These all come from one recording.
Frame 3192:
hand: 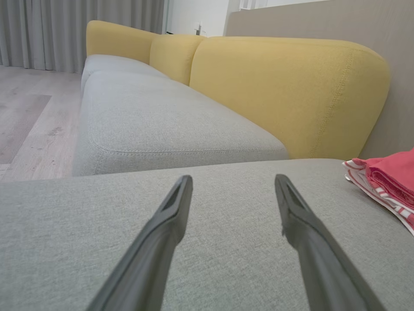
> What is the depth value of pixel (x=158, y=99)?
71.8 cm
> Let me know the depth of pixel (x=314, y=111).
62.0 cm
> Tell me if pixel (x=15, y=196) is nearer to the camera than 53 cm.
Yes
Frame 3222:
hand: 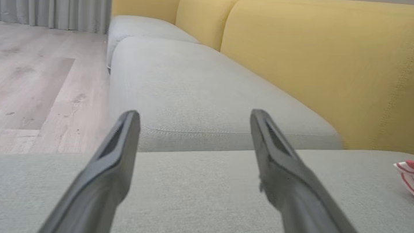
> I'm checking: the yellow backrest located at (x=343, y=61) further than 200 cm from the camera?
No
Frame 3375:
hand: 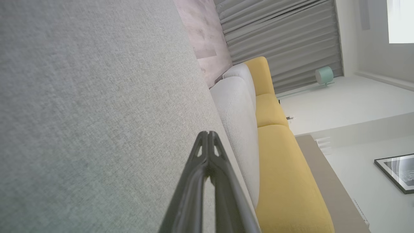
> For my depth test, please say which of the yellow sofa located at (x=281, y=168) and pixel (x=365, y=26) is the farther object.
Pixel (x=365, y=26)
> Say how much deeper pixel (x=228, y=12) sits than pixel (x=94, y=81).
301.6 cm
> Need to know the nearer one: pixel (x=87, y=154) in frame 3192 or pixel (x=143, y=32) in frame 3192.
Pixel (x=87, y=154) in frame 3192
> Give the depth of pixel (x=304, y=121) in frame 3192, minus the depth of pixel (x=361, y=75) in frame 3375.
-212.1 cm
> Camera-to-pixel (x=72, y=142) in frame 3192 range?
114.4 cm
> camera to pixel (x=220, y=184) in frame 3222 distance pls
35.6 cm
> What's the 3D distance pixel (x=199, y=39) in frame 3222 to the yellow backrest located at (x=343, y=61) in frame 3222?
130.4 cm
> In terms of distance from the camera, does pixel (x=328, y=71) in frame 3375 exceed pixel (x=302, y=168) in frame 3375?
Yes
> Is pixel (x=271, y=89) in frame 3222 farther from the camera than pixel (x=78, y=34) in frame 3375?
Yes
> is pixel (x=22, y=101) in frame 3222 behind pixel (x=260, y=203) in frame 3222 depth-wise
Yes
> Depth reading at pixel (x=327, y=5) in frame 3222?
94.5 cm
